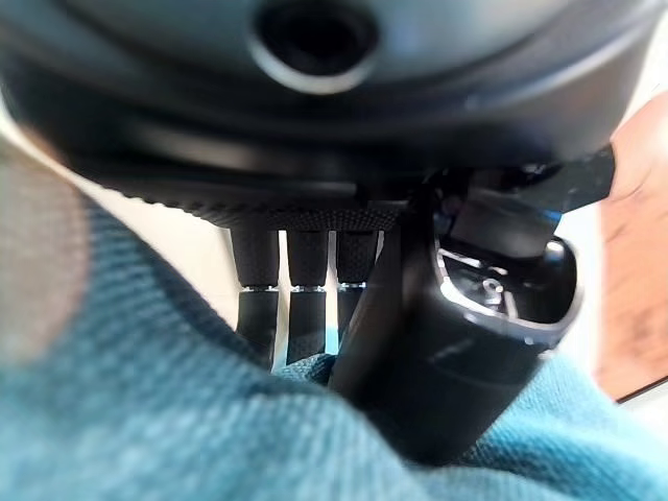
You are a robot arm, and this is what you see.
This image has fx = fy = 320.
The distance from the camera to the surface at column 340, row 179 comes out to 63mm.
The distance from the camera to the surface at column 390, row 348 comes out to 65mm.
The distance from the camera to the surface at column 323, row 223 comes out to 87mm.
